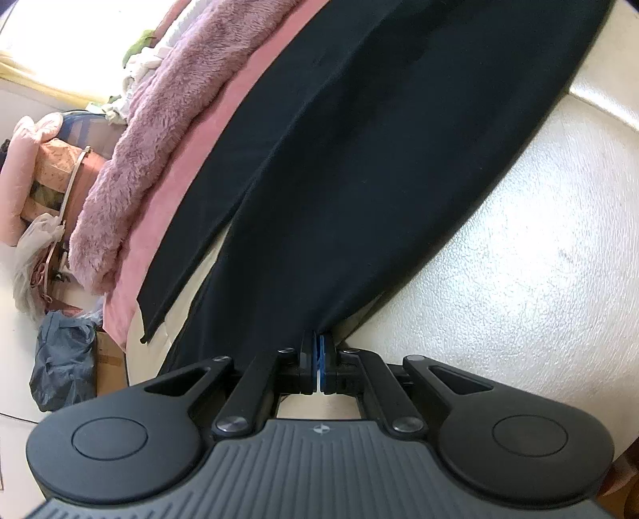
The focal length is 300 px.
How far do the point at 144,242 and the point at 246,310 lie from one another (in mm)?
347

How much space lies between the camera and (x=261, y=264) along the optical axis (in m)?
0.214

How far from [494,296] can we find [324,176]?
129 millimetres

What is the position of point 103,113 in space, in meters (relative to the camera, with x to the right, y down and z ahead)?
(-1.606, -1.130, 1.549)

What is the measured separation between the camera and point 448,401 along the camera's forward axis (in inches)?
2.60

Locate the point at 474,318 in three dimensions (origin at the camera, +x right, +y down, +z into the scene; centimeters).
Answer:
(7.0, 2.4, 12.1)

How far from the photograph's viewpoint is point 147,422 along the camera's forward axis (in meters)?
0.053

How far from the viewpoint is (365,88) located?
0.179m

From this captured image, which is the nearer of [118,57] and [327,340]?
[327,340]

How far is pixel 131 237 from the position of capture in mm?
462

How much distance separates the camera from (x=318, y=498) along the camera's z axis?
0.039m

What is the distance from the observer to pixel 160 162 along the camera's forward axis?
0.415 metres

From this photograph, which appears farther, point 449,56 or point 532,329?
point 449,56

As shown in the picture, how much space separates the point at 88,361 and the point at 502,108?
137.2cm

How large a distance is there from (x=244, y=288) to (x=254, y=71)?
1.119 ft

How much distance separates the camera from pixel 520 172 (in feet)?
0.384

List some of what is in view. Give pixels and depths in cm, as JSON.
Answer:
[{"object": "cream leather cushion", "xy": [519, 259], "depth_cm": 11.2}, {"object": "fluffy pink blanket", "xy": [160, 131], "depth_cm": 38.5}, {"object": "pink sheet", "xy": [192, 167], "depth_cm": 40.8}]
